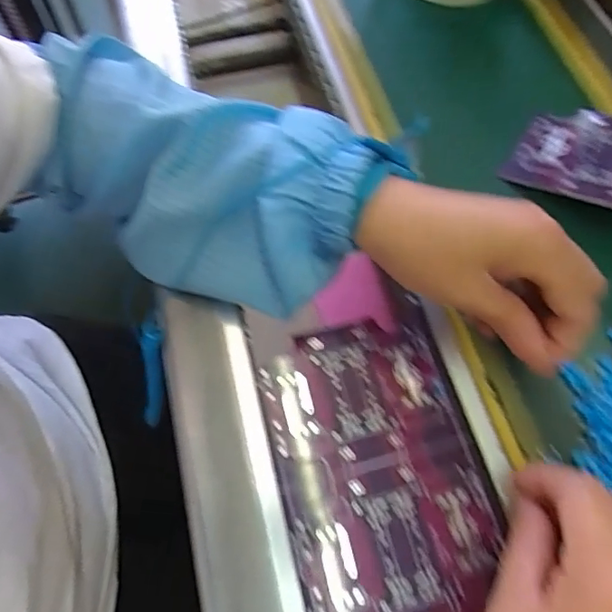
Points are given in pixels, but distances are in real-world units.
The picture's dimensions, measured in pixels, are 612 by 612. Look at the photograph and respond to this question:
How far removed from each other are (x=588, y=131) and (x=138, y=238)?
0.321 m

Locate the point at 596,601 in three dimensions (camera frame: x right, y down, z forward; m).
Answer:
(0.103, 0.104, 0.214)

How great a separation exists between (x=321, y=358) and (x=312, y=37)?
0.273 m

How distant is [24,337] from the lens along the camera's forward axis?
0.452 metres

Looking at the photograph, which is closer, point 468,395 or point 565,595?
point 565,595

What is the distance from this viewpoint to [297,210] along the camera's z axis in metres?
0.259

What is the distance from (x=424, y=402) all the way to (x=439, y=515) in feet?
0.191

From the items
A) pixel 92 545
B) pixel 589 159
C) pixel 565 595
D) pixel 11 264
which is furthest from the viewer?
pixel 11 264

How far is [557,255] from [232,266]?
0.162 meters

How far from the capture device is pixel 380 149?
0.871 feet

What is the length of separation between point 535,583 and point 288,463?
127 millimetres

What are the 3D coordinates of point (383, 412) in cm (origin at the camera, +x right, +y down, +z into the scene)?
(4.4, 5.9, 32.1)

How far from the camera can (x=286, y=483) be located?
30.7 cm

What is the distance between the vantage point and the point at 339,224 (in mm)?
260

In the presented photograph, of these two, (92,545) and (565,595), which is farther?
(92,545)

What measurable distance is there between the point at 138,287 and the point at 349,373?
816 millimetres

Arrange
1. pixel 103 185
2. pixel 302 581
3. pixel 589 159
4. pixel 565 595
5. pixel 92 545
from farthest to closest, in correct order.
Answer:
pixel 92 545 → pixel 589 159 → pixel 103 185 → pixel 302 581 → pixel 565 595

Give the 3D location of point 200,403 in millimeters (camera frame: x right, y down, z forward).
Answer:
(-61, 53, 308)

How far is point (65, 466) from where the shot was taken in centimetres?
40.3

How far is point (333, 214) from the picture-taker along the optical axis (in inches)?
10.13

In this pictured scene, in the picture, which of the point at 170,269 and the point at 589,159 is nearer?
the point at 170,269

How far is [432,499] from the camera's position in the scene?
308 millimetres

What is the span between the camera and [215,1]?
0.571 m
